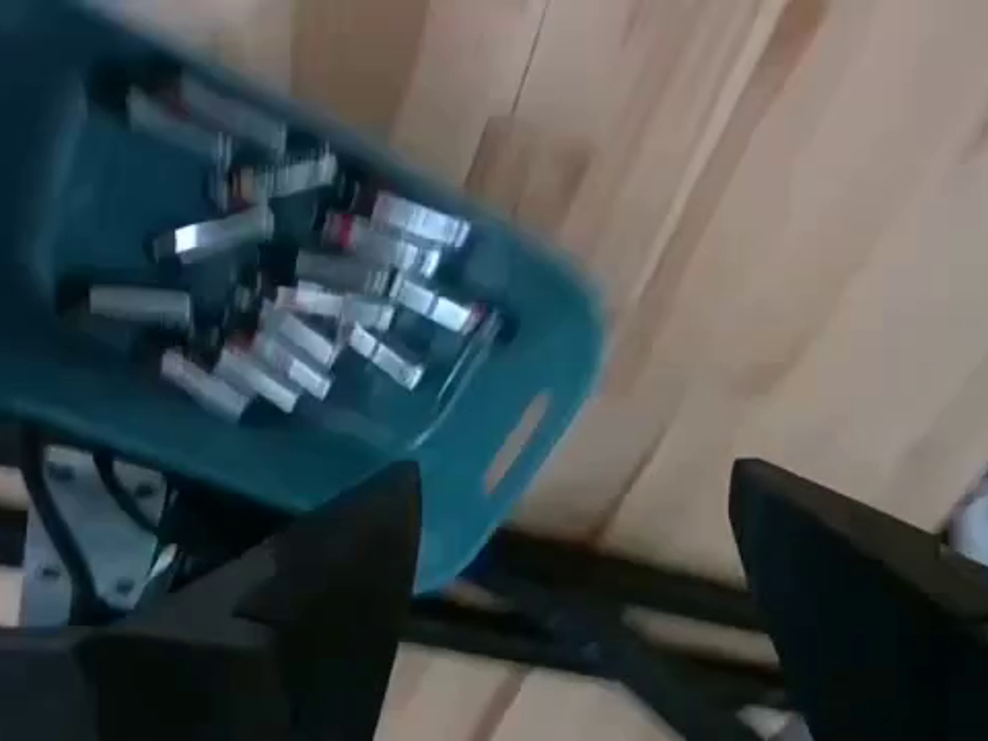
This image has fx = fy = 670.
### From the camera's view, which side of the silvery-grey battery at <202, 239> faces away from the silvery battery at <367, 346>, left or right, so a sideways reach there won't hit the silvery battery at <367, 346>?
Left

### Suppose the image were accidentally flipped horizontally. Would the silvery battery at <367, 346> then show up to the left or right of the silvery-grey battery at <202, 239>?
Left

